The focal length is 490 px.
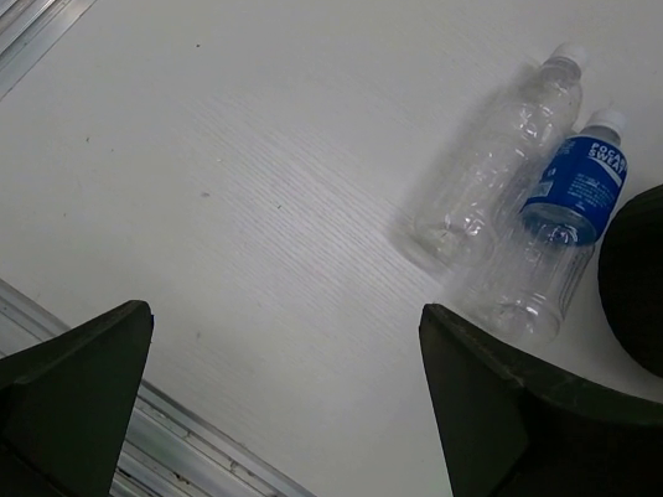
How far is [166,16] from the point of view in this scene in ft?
1.216

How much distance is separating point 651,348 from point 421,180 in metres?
0.234

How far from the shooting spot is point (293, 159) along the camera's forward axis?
38.2cm

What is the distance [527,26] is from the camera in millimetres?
458

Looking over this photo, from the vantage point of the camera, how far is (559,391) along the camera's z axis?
0.270 feet

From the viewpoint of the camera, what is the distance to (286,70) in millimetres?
391

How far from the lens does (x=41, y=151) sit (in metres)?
0.333

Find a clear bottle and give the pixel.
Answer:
(491, 160)

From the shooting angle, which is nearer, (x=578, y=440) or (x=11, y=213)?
(x=578, y=440)

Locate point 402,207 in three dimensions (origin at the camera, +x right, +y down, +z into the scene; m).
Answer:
(0.057, -0.033, 0.402)

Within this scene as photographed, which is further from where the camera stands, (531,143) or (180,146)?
(531,143)

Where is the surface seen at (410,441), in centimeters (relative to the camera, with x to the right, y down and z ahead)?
(6.1, 14.9, 37.6)

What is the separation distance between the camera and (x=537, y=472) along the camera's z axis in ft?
0.252

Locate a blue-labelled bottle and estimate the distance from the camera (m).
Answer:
[564,224], 0.393 m

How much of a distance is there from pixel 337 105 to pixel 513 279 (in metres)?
0.206

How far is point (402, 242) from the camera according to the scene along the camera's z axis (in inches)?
15.64

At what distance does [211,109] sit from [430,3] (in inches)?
8.62

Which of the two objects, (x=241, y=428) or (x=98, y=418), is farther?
(x=241, y=428)

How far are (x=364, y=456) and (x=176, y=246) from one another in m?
0.211
